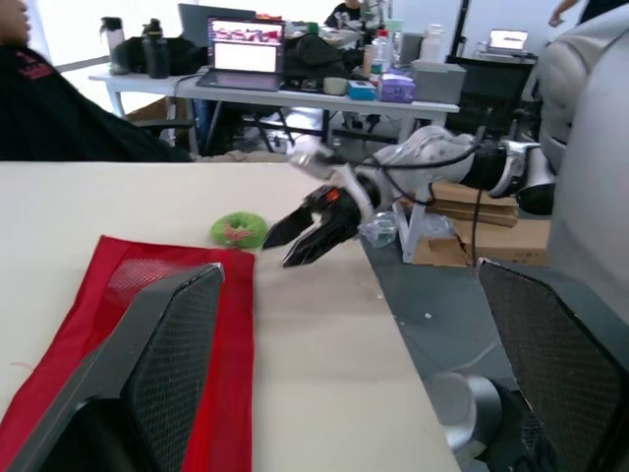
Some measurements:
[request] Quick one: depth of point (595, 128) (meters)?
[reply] 0.273
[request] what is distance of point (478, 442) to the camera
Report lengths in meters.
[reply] 0.425
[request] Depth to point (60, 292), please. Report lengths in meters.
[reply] 0.385
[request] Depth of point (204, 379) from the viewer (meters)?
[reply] 0.089
